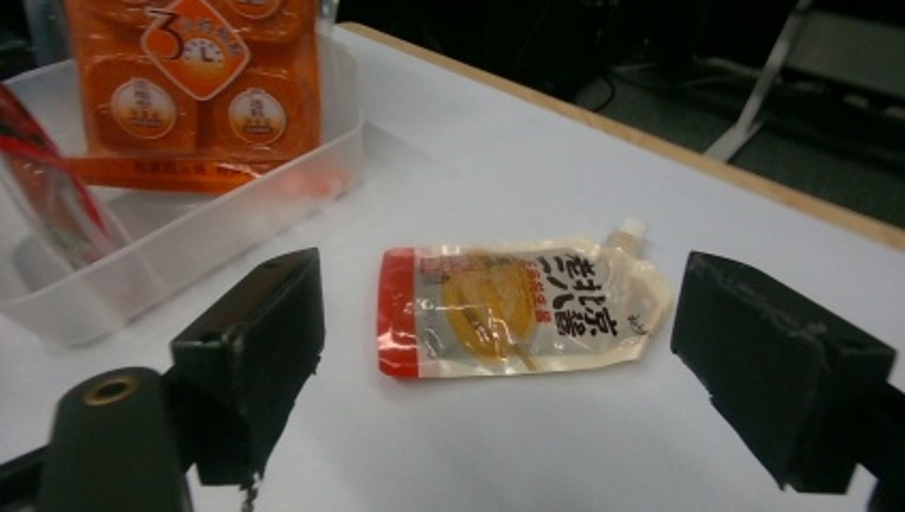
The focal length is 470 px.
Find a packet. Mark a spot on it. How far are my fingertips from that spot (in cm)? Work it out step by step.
Where the fingertips would meet: pixel (488, 282), depth ≈ 11.2 cm
Packet: pixel (553, 304), depth ≈ 25.0 cm
Ahead = object depth - fingertip depth = 25.0 - 11.2 = 13.8 cm
Right of the fingertips ≈ 4.6 cm
Down from the fingertips ≈ 2.0 cm
Straight-line distance = √(ahead² + right² + down²) = √(13.8² + 4.6² + 2.0²) = 14.7 cm
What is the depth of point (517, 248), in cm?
29.5
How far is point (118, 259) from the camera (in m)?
0.230
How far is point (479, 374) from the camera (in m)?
0.232
